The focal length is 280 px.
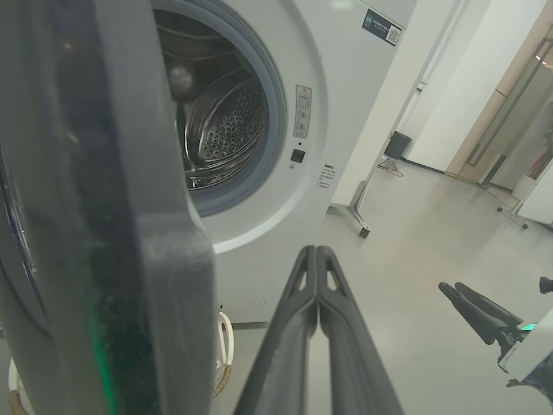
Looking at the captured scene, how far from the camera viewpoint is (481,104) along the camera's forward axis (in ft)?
9.585

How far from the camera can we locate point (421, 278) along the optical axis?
1159 millimetres

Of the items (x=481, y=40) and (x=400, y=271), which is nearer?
(x=400, y=271)

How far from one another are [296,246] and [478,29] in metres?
3.228

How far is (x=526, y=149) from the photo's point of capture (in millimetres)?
3294

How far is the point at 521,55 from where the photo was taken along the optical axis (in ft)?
8.737

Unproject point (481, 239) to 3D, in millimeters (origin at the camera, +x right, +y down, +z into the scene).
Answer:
(1455, 225, 1840)

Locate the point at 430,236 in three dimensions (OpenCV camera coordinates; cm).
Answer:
(91.6, 17.2, 159.1)

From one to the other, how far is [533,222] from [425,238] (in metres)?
2.609

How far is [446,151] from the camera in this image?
10.547 ft

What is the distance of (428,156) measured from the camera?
3234 millimetres

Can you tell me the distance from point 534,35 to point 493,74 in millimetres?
516

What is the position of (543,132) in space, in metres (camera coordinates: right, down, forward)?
(3.385, -0.966, 3.188)

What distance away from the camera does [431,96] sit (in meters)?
2.929

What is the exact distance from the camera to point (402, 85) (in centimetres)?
112.0

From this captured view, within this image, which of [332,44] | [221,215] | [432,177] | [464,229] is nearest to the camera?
[332,44]

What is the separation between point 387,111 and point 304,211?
867mm

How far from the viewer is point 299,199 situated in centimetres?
52.2

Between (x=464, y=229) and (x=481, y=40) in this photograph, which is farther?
(x=481, y=40)

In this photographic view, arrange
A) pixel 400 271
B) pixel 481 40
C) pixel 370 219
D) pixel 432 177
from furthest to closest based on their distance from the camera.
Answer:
pixel 432 177 > pixel 481 40 > pixel 370 219 > pixel 400 271

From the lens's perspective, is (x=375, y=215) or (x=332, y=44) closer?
(x=332, y=44)

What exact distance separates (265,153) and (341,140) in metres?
0.129

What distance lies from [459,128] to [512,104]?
66.7 centimetres
